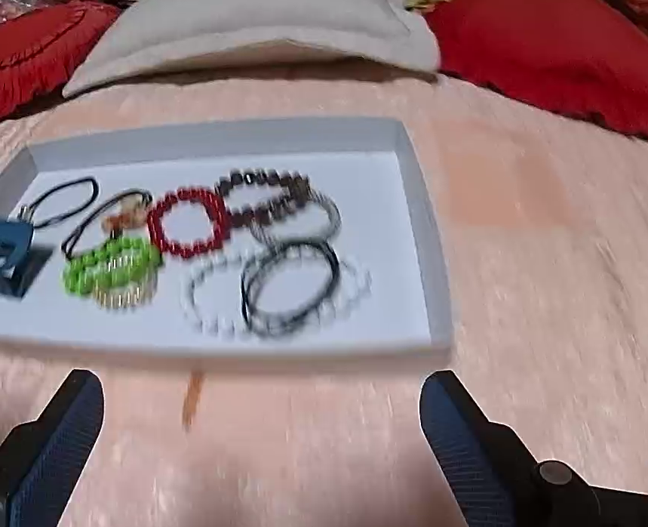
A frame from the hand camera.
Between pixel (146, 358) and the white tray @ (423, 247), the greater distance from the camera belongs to the white tray @ (423, 247).
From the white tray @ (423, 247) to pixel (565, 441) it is 14.2 cm.
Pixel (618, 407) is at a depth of 20.8 cm.
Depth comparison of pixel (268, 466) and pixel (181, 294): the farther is pixel (181, 294).
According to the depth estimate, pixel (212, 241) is 29.9 cm from the camera.
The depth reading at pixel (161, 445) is 20.5 cm.
